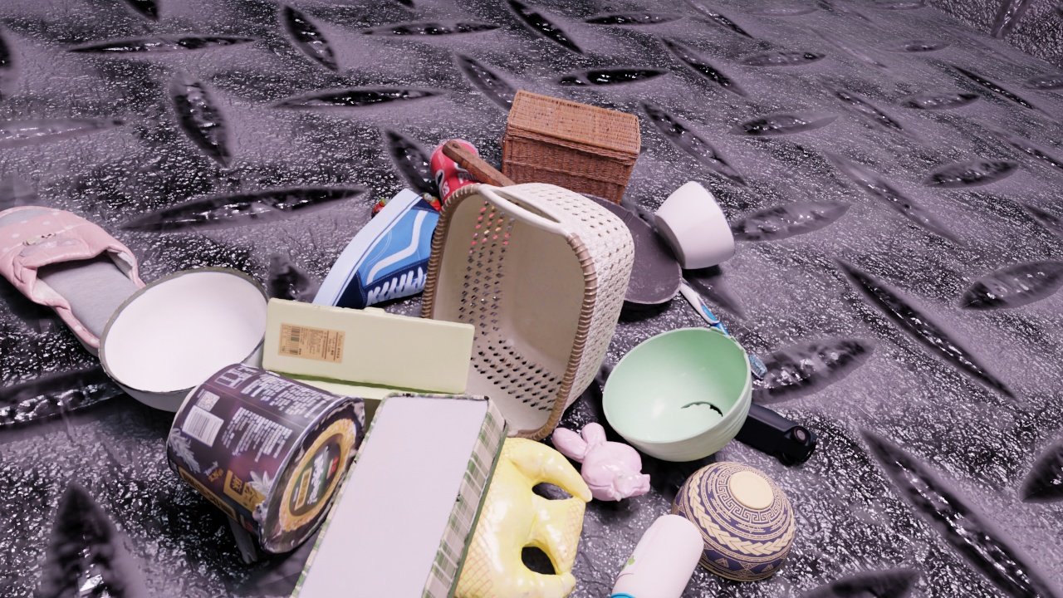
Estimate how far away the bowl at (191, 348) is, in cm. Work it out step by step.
Endpoints: (100, 340), (263, 340)
Real size ~ 15.4 cm
Size in pixels = 263 - 100 = 163 px
Focal length ~ 760 px
Distance from the camera = focal length * real size / size in pixels = 760 * 15.4 / 163 = 71.8 cm
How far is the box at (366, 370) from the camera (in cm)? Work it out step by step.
Endpoints: (262, 352), (467, 382)
Real size ~ 19.1 cm
Size in pixels = sqrt((467 - 262)**2 + (382 - 352)**2) = 207 px
Distance from the camera = focal length * real size / size in pixels = 760 * 19.1 / 207 = 70.1 cm
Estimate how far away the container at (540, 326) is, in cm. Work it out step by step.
Endpoints: (534, 182), (536, 440)
Real size ~ 25.4 cm
Size in pixels = sqrt((536 - 534)**2 + (440 - 182)**2) = 258 px
Distance from the camera = focal length * real size / size in pixels = 760 * 25.4 / 258 = 74.8 cm
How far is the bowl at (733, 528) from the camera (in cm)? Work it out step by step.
Endpoints: (672, 513), (793, 513)
Real size ~ 11.3 cm
Size in pixels = 793 - 672 = 121 px
Distance from the camera = focal length * real size / size in pixels = 760 * 11.3 / 121 = 71.0 cm
